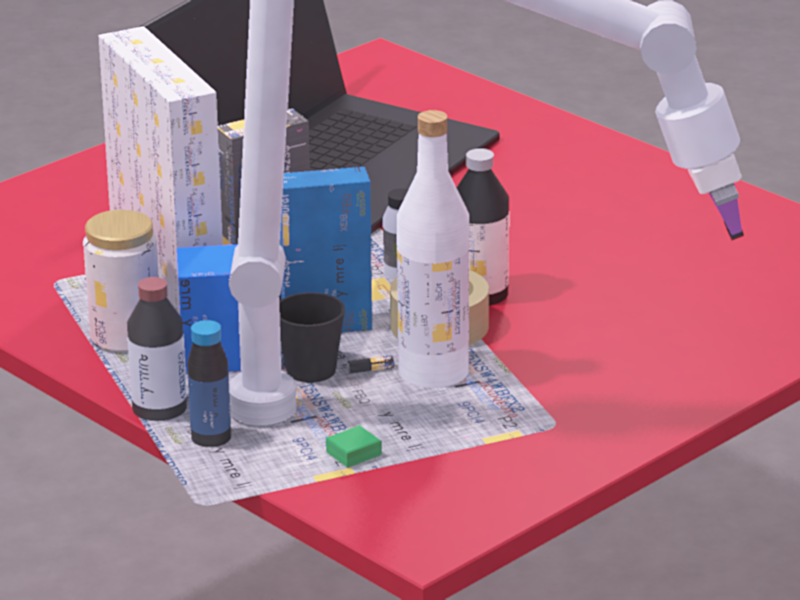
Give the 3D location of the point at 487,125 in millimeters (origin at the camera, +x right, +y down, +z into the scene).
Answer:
(113, -224, 3576)

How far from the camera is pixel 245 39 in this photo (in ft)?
11.361

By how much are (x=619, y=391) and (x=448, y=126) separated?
2.232ft

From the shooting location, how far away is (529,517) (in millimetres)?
2751

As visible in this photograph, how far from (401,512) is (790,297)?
628 millimetres

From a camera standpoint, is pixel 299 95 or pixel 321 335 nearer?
pixel 321 335

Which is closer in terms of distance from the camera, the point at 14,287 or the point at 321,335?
the point at 321,335

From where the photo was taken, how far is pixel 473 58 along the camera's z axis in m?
5.674

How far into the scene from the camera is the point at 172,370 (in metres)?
2.901

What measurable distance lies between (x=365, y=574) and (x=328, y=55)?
1.076m

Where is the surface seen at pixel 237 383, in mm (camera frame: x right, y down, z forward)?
(-171, 88, 2921)

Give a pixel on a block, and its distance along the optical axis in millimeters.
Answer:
(353, 446), 2835 millimeters

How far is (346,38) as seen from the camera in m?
5.773

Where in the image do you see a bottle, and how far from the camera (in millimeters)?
(208, 386), 2840 millimeters

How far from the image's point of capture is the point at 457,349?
116.87 inches

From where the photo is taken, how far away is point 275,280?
111.49 inches

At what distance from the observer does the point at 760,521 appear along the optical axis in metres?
4.125

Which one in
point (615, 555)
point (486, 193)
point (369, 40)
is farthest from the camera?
point (369, 40)

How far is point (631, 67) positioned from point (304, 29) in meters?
2.148
